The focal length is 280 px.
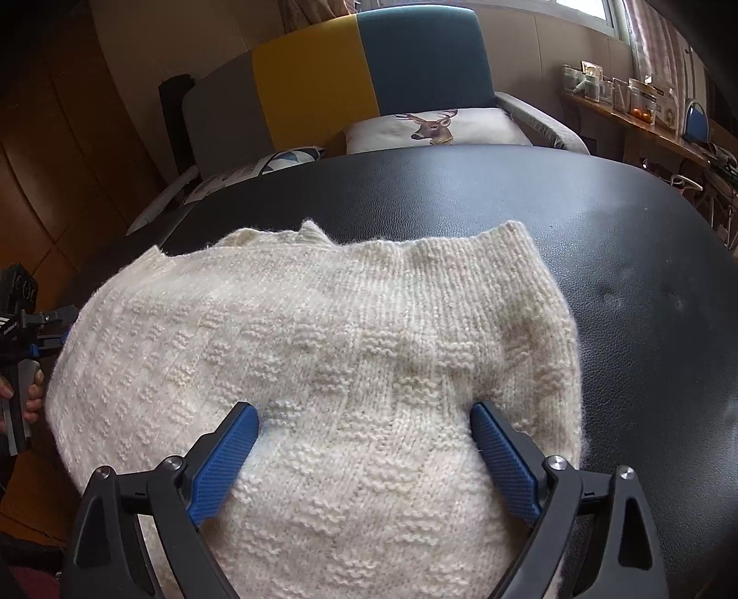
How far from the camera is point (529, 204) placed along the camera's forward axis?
0.217 m

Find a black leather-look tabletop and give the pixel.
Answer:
[637, 286]

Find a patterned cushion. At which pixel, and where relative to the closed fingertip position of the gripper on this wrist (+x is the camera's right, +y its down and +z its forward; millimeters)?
[282,159], offset (-234, -502, 567)

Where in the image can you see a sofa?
(369, 79)

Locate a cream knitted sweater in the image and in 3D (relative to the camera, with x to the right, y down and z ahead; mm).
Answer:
[314, 350], at (-22, 13, 127)

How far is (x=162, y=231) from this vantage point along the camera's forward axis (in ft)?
1.367

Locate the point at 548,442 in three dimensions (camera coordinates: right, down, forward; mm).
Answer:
(72, 47, 86)

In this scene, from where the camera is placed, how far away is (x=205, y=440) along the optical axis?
8.0 centimetres

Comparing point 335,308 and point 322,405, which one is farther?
point 335,308

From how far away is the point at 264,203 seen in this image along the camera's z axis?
0.336m

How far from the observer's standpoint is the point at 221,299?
163 millimetres

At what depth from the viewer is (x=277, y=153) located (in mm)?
741

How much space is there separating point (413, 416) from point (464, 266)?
3.38 inches

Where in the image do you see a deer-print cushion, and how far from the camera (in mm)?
(434,127), 560 mm

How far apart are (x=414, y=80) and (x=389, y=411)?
2.964 feet

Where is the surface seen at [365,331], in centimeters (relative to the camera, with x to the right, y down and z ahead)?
(0.1, 0.4, 12.8)

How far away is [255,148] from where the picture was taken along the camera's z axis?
0.808 m

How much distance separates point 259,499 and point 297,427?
1.36 inches

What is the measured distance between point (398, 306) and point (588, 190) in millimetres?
285

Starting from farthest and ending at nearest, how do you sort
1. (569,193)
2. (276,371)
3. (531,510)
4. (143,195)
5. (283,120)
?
(143,195)
(283,120)
(569,193)
(276,371)
(531,510)

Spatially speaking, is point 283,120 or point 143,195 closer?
point 283,120

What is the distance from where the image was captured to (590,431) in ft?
0.331
